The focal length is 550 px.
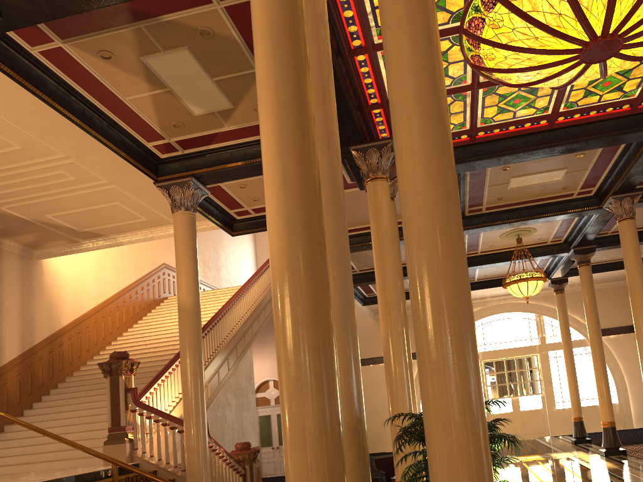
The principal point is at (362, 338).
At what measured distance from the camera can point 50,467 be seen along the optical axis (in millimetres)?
9253

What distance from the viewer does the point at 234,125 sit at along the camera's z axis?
786cm

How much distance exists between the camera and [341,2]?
224 inches

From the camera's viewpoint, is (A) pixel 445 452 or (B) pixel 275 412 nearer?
(A) pixel 445 452

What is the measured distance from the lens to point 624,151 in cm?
1011

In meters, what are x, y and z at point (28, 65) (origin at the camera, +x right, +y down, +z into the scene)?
(-3.77, -3.03, 6.06)

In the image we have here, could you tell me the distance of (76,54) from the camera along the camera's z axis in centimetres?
607

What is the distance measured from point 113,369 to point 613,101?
8.73m

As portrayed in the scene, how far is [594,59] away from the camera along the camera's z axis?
20.2ft

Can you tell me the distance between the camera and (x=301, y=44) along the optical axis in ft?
11.2

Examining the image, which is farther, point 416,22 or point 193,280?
point 193,280

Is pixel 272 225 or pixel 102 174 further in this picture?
pixel 102 174

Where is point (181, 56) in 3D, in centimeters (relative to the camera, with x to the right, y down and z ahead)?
(-215, -325, 628)

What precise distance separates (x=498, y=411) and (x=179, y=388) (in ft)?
54.5

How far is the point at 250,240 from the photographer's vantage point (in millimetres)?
26230

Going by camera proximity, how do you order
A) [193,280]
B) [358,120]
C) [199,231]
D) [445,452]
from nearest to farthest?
[445,452], [358,120], [193,280], [199,231]

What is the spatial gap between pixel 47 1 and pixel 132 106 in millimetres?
2198

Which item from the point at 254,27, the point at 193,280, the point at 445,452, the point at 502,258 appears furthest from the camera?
the point at 502,258

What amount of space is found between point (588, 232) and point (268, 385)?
11.6m

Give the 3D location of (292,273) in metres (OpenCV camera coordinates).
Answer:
(-0.42, -0.37, 3.16)

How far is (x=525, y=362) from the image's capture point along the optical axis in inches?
942

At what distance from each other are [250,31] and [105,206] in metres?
5.79

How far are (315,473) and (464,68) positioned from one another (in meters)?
6.07
